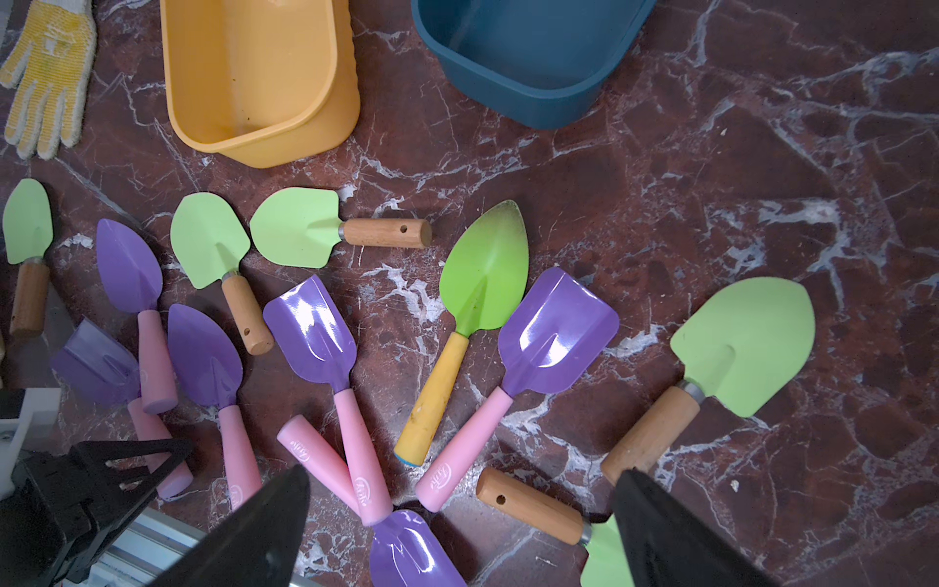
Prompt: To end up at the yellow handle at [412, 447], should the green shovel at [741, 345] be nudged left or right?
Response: left

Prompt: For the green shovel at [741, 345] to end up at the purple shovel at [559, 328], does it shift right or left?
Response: left

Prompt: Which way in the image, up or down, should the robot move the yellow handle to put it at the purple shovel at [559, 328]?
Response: up

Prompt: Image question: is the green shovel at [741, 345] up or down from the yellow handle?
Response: up

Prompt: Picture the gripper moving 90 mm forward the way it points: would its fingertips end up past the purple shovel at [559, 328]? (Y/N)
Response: N

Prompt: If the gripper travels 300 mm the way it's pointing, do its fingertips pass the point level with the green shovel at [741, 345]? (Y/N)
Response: Y

